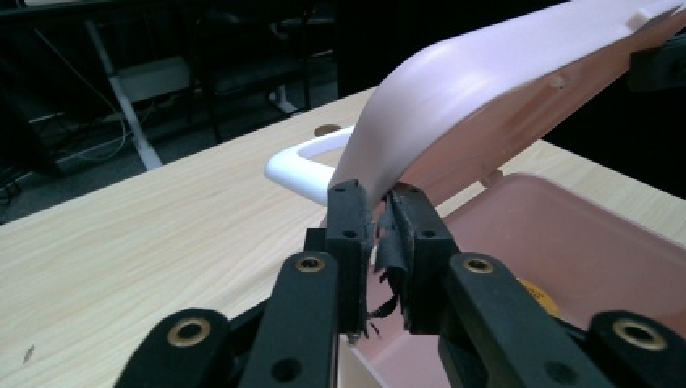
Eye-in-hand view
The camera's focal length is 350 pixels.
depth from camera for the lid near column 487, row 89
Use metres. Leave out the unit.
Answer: 0.095
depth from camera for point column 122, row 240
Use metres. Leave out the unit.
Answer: 0.414
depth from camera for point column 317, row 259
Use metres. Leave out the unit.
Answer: 0.073
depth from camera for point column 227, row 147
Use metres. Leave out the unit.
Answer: 0.562
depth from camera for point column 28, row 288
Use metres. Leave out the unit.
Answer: 0.364
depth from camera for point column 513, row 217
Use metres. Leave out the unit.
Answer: 0.313
